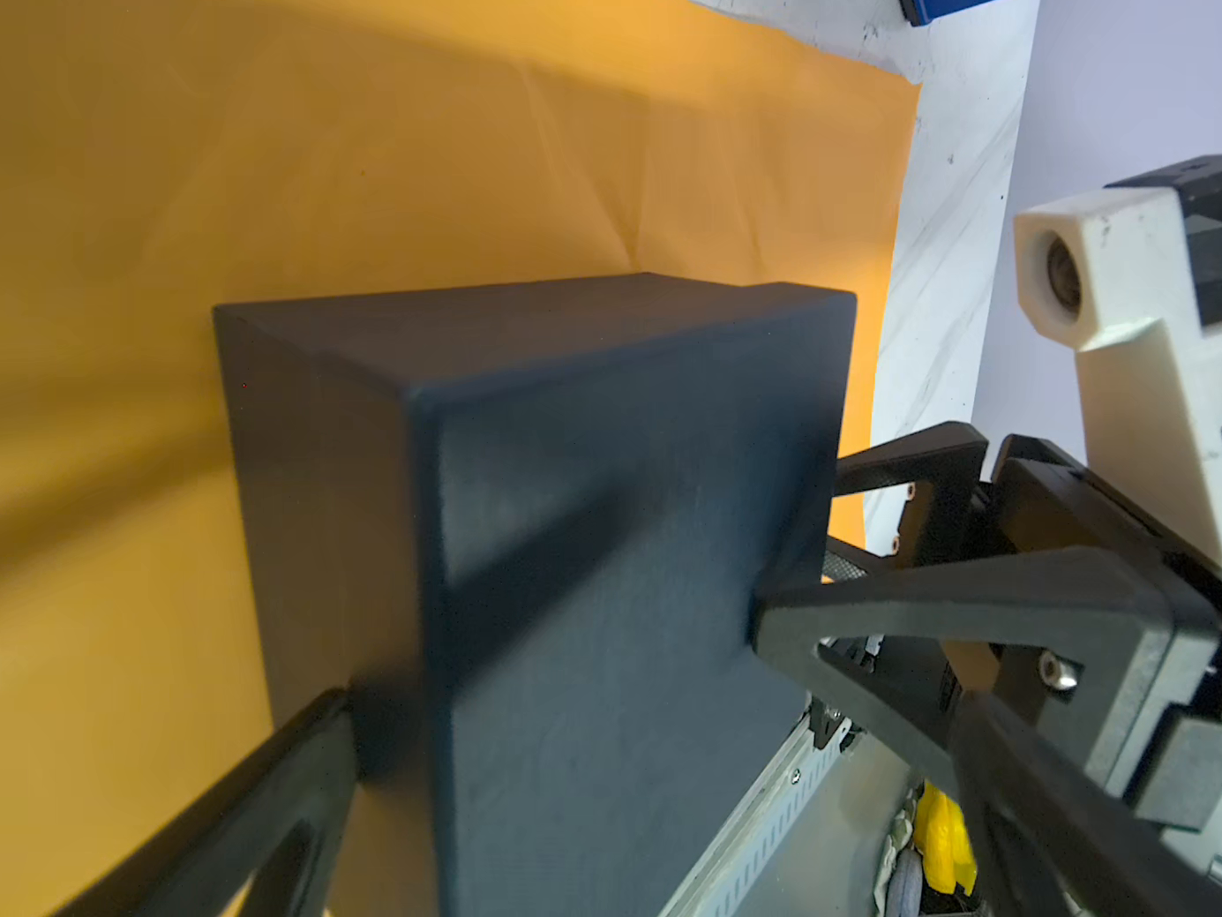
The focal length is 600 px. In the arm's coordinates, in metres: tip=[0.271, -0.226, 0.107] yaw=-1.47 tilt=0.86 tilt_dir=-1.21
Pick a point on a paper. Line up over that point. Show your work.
Paper: at (192, 87)
Where the gripper would land: (591, 684)
Gap right in the picture ≈ -0.025 m
Gap up in the picture ≈ 0.094 m
Picture right, in the arm's axes = (cos(yaw), sin(yaw)) = (cos(-1.47), sin(-1.47)) = (0.101, -0.995)
Picture up, in the arm's axes = (-sin(yaw), cos(yaw)) = (0.995, 0.101)
Move = gap right × picture right + gap up × picture up = -0.025 × (0.101, -0.995) + 0.094 × (0.995, 0.101) = (0.091, 0.034) m
Goal = tip + move = (0.271, -0.226) + (0.091, 0.034) = (0.362, -0.192) m
Distance to move = √(0.091² + 0.034²) = 0.097 m
Lined up before moving (within 0.02 m)? 0.097 ≥ 0.02, so no
